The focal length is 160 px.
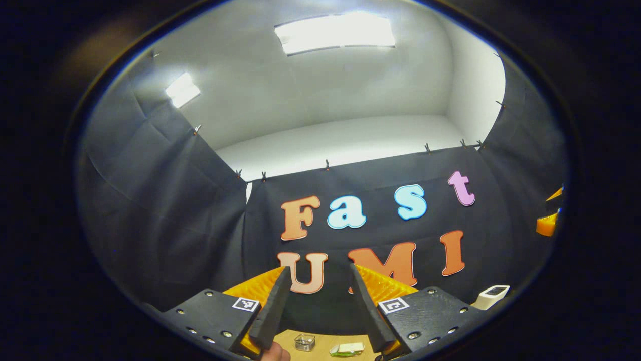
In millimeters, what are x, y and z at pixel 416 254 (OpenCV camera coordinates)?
(480, 415, 616)

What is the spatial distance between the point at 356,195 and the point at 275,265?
666 mm

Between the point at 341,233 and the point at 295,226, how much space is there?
0.27 meters

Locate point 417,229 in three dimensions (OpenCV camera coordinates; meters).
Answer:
(0.506, 0.286, 0.691)

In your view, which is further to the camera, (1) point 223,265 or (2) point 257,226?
(2) point 257,226

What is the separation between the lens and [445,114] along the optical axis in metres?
1.98

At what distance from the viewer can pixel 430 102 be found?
6.285 ft

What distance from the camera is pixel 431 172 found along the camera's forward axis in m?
0.86

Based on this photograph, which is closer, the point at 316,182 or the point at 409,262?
the point at 409,262

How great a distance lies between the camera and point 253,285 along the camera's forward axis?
9.0 cm

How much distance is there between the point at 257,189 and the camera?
1.06 m

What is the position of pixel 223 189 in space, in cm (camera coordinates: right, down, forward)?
(-59.5, 6.2, 86.0)

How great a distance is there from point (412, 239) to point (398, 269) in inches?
7.33

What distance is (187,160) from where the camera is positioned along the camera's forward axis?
0.63 metres

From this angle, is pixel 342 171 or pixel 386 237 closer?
pixel 386 237

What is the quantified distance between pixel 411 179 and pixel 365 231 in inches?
18.07

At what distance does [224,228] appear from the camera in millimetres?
776

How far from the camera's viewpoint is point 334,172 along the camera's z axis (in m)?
1.03

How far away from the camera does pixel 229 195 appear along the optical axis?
0.90 m

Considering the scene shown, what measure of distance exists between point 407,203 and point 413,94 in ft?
7.45

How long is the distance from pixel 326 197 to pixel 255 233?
51.4cm
